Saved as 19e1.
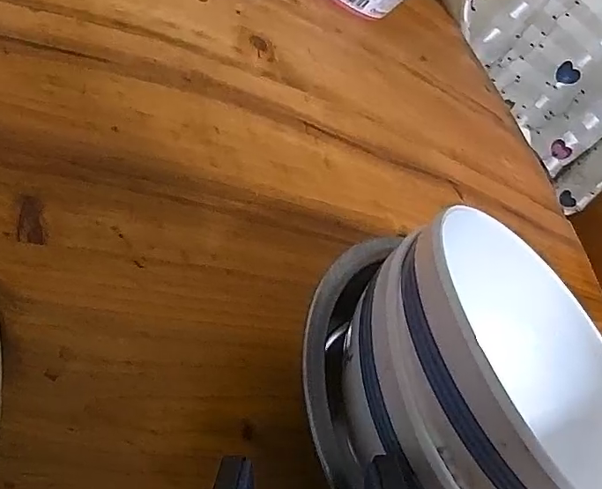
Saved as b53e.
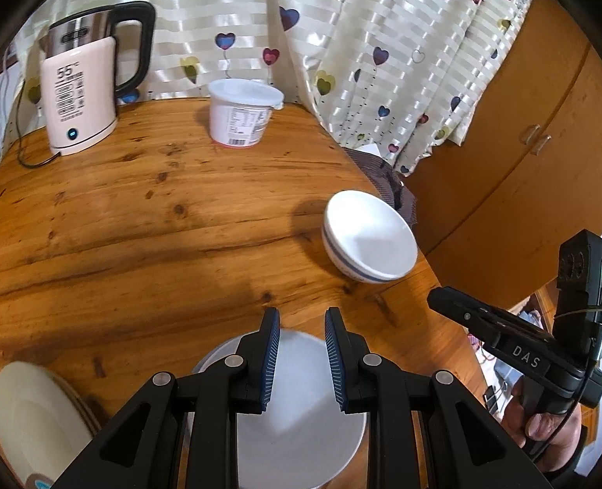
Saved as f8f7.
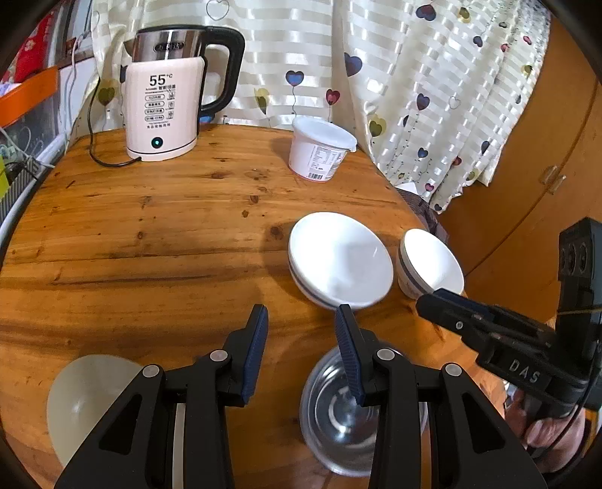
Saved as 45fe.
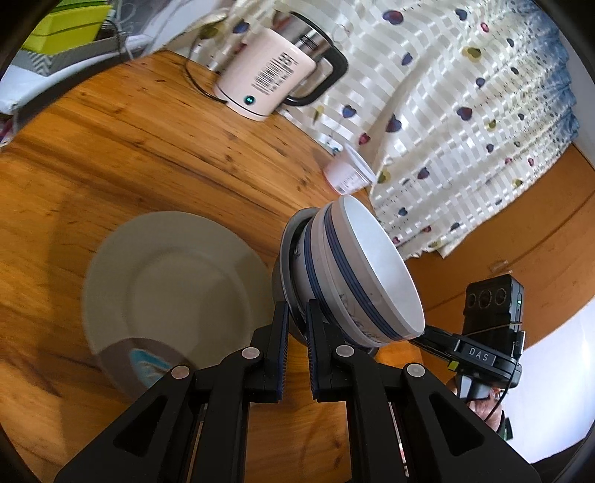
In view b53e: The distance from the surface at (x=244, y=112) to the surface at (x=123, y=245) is 231 millimetres.
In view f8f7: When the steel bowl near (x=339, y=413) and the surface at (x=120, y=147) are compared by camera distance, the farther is the surface at (x=120, y=147).
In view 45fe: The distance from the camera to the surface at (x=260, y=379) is 70 millimetres.
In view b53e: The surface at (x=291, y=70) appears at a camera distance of 502 millimetres.
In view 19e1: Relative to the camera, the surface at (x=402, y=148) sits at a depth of 325 millimetres.
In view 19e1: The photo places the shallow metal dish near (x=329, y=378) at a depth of 137 millimetres.
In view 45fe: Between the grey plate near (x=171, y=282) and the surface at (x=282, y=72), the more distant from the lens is the surface at (x=282, y=72).
